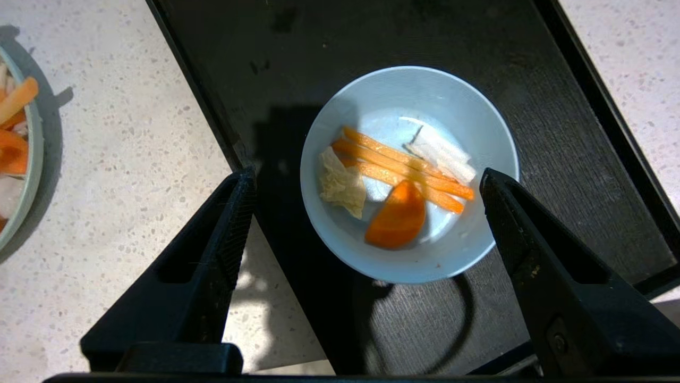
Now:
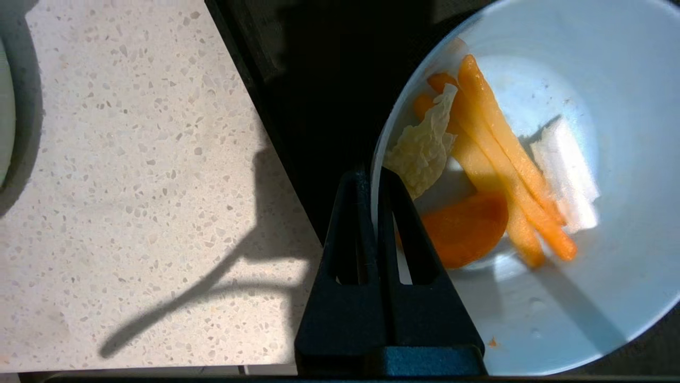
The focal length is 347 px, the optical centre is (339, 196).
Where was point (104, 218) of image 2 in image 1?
[98, 256]
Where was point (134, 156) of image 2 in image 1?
[131, 205]
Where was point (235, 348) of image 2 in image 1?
hidden
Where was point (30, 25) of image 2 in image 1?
[61, 115]
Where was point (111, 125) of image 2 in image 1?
[115, 183]
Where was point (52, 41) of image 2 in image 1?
[77, 125]
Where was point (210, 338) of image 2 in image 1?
hidden
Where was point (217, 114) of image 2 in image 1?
[198, 172]
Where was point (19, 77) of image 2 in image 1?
[46, 150]
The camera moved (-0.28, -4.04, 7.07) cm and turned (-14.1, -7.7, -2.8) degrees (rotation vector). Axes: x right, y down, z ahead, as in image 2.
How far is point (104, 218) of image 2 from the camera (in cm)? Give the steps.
Same point in image 1: (98, 256)
Lens distortion: small
With the camera's turn undone = (98, 256) rotated by (14.1, 7.7, 2.8) degrees = (163, 159)
Shift in x = 163 - 104 = 59 px
Pixels from centre = 163 - 339 = -176 px
Depth = (focal length × move right - pixels from centre × move ahead) / shift = (347 × (-0.28) - (-176) × 7.07) / 59 = (-97.16 - (-1244.32)) / 59 = 1147.16 / 59 = 19.4 cm
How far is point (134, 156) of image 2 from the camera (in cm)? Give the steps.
Same point in image 1: (131, 205)
Lens distortion: small
With the camera's turn undone = (131, 205) rotated by (14.1, 7.7, 2.8) degrees = (187, 112)
Shift in x = 187 - 134 = 53 px
Pixels from centre = 187 - 339 = -152 px
Depth = (focal length × move right - pixels from centre × move ahead) / shift = (347 × (-0.28) - (-152) × 7.07) / 53 = (-97.16 - (-1074.64)) / 53 = 977.48 / 53 = 18.4 cm
